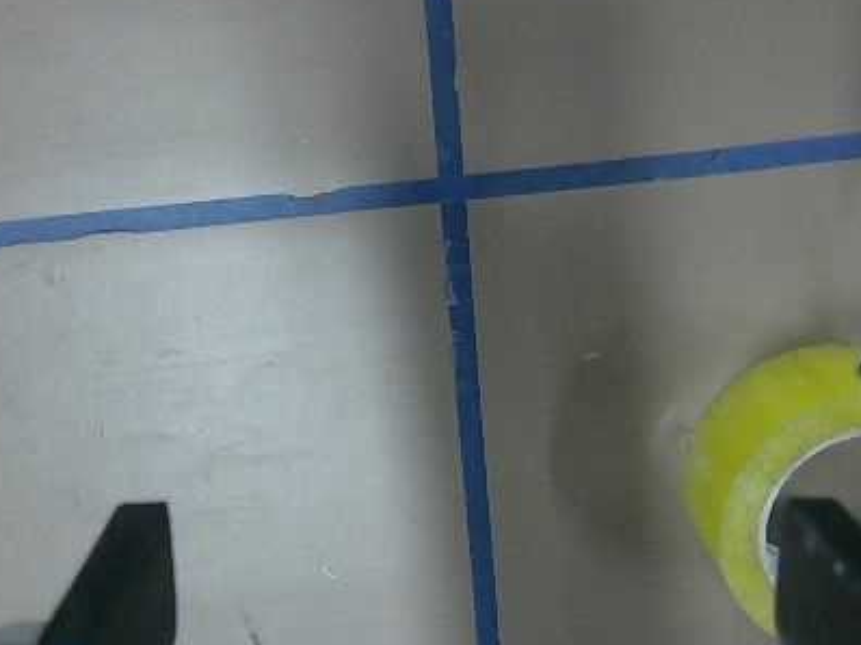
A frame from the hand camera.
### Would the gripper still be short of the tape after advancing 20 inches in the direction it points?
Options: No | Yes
No

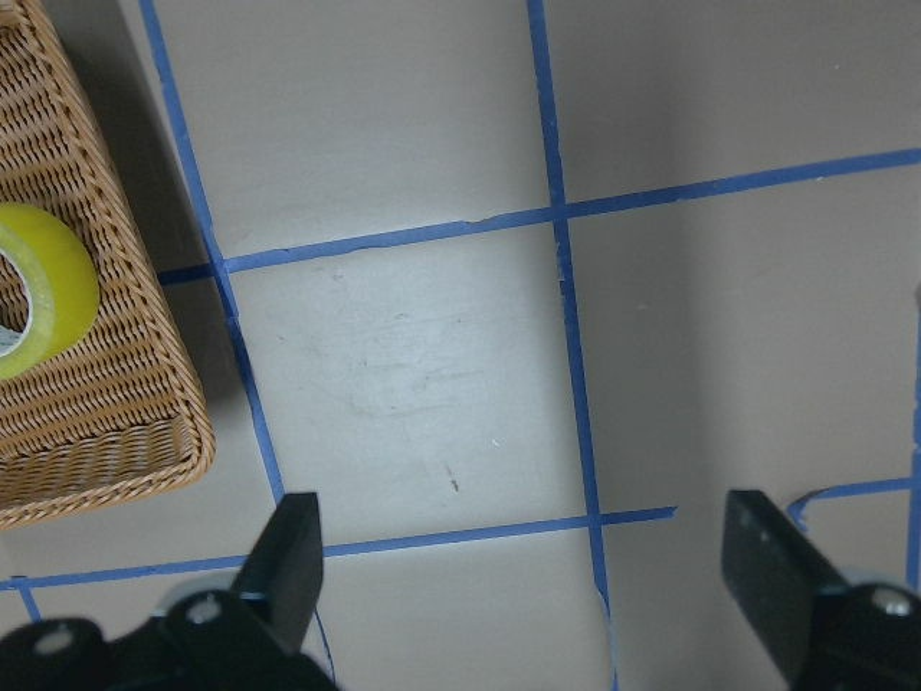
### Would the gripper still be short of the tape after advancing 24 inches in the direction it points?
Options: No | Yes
No

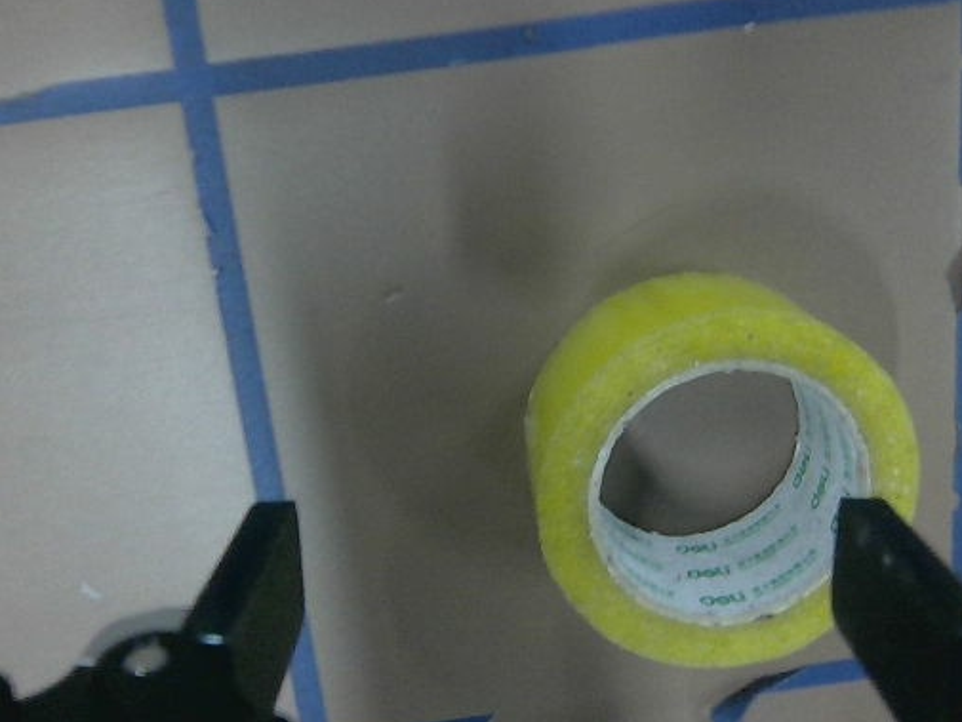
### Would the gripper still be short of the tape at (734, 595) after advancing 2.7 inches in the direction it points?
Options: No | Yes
Yes

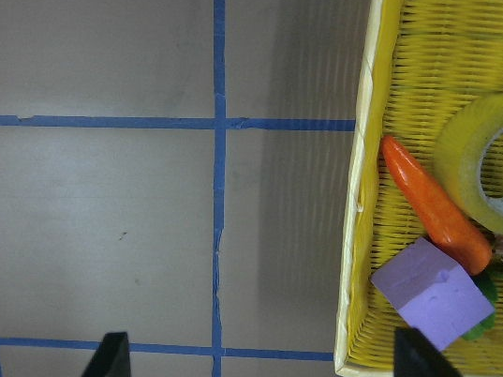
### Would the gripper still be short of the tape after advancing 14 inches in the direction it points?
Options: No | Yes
No

